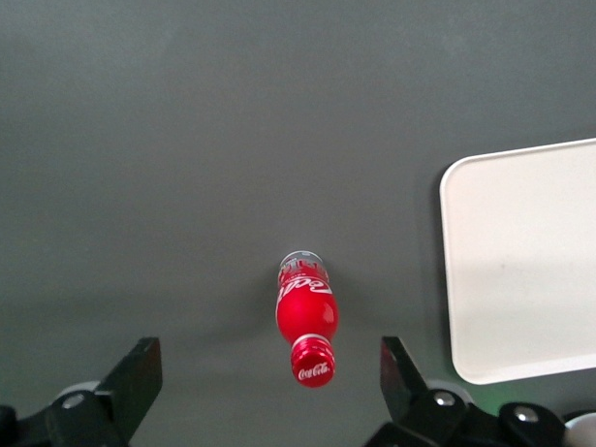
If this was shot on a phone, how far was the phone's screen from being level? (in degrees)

12°

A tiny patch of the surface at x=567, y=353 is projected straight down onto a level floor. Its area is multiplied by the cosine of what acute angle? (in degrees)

1°

